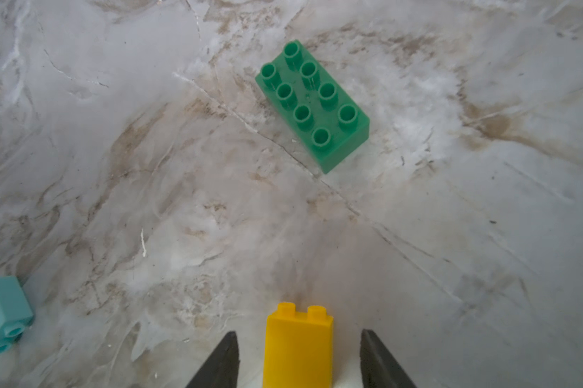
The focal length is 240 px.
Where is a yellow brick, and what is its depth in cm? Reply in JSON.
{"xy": [299, 334], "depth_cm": 11.2}
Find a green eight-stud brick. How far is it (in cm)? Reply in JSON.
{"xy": [325, 117], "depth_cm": 12.1}
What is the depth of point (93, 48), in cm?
20.4
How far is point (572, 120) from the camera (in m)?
0.110
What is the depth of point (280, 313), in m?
0.118
